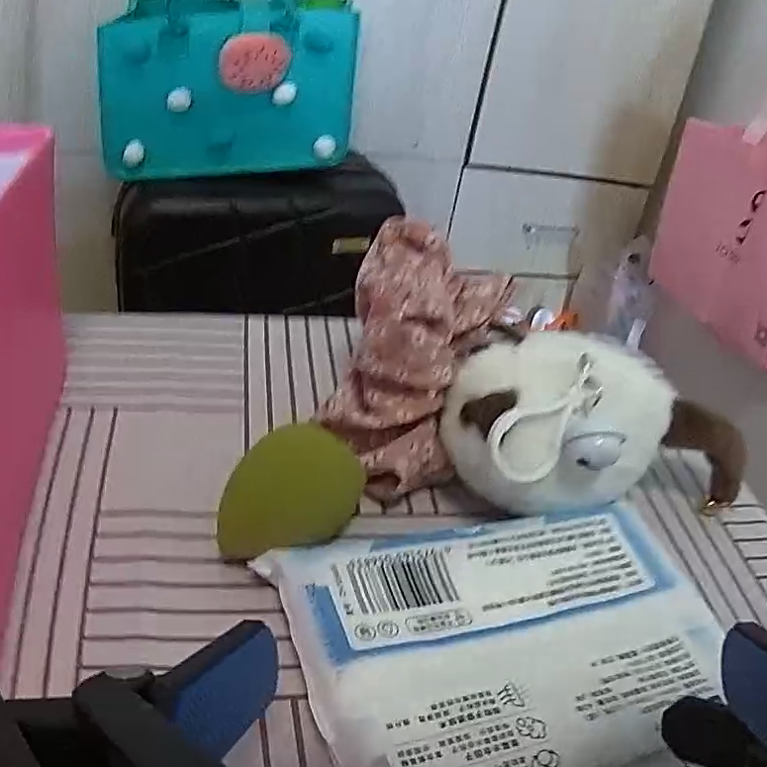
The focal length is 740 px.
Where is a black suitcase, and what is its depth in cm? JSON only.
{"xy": [254, 242], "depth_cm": 80.0}
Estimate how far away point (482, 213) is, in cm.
113.2
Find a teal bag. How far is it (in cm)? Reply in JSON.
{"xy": [211, 86], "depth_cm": 69.9}
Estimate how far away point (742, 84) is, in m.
0.973
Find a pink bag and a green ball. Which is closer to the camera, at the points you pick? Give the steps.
Pink bag: pixel (755, 202), depth ≈ 85.9 cm
Green ball: pixel (293, 488), depth ≈ 22.9 cm
Comparison: 22.9 < 85.9
Answer: green ball
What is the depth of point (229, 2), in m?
0.681
